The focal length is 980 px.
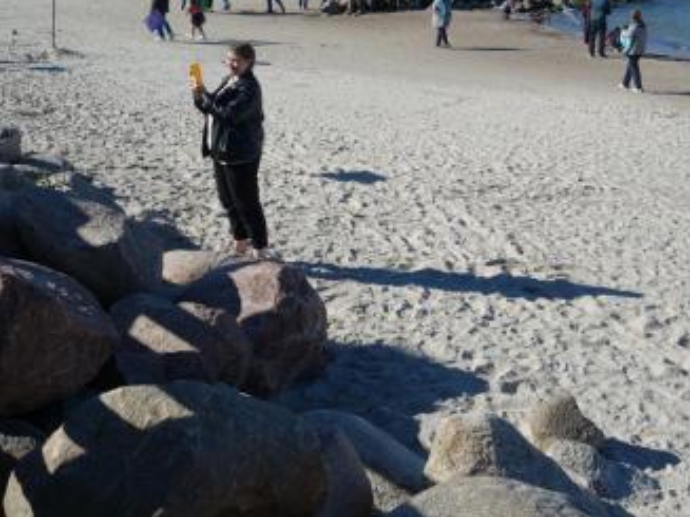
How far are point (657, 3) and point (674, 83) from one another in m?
25.3

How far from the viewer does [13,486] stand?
3.73 meters

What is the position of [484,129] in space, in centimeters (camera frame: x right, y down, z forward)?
(213, -196, 1477)

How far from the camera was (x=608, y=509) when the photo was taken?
17.2ft

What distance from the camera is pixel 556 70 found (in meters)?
22.5

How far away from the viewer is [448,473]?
479 centimetres

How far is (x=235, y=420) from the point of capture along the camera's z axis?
3.79 meters

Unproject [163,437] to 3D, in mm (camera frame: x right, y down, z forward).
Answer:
(-666, 659, 3659)

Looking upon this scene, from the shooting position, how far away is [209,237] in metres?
9.27

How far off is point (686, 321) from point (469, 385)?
2.27 m

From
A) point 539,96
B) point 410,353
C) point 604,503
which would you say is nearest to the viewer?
point 604,503

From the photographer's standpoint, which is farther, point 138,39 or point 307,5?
point 307,5

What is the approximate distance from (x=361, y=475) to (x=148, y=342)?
151 cm

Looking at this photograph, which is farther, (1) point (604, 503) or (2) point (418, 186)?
(2) point (418, 186)

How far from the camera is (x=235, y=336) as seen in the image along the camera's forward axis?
5.60m

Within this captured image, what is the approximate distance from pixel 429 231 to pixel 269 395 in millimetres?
4140

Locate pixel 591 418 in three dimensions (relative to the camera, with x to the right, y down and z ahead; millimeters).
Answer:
(1625, 1054, 6379)

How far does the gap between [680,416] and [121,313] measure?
3659 millimetres

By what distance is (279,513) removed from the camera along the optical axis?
3818 mm

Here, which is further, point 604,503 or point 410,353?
point 410,353

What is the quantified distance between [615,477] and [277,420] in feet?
8.60

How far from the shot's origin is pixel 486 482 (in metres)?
3.40

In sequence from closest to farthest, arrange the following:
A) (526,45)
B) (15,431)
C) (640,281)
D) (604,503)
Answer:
1. (15,431)
2. (604,503)
3. (640,281)
4. (526,45)
